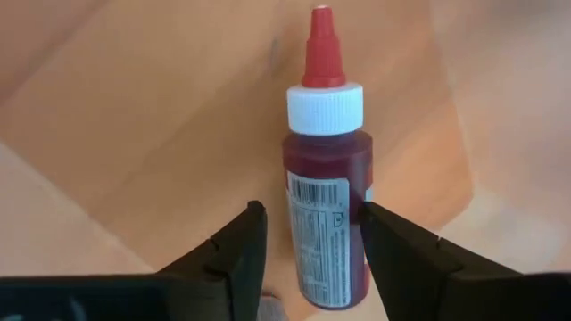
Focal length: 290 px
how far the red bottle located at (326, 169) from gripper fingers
Around 0.021m, I'd say.

